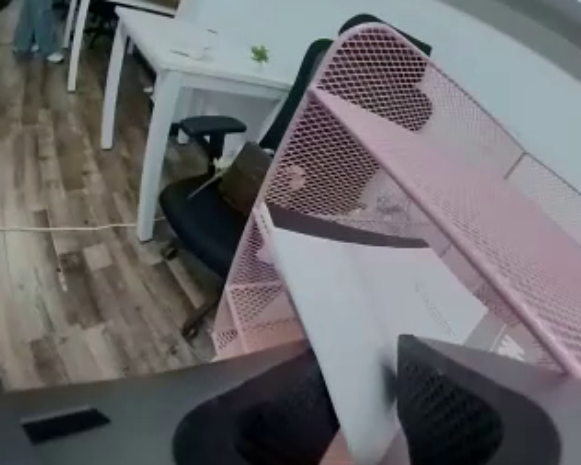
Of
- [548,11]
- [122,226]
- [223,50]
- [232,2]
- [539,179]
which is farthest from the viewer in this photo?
[232,2]

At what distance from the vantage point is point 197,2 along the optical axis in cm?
141.0

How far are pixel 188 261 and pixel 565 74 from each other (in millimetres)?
1577

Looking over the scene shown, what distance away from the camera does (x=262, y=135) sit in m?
1.30

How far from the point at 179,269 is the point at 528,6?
5.368 ft

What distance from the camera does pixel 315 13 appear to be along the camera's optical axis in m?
1.05

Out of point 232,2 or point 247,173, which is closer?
point 247,173

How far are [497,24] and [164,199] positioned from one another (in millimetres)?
1204

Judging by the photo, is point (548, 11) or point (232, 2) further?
point (232, 2)

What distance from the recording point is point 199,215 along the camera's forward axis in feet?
2.71

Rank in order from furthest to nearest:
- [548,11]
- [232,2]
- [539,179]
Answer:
[232,2], [548,11], [539,179]

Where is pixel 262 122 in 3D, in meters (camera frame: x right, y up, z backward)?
(-0.153, 0.528, -1.304)

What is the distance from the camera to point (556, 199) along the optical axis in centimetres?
22.2

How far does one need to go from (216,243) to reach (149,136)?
47.2cm

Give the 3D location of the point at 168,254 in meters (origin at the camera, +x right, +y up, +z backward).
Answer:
(-0.522, -0.098, -1.199)

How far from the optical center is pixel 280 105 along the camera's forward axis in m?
1.16

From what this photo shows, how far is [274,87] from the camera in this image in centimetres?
105.2

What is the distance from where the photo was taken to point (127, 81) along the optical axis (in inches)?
85.99

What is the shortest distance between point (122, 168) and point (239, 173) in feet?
3.32

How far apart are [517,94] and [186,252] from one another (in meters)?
1.43

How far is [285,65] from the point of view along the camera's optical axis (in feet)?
4.05

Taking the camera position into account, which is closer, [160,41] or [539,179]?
[539,179]

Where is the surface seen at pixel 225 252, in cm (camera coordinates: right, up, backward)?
(-18.0, -5.6, -78.7)
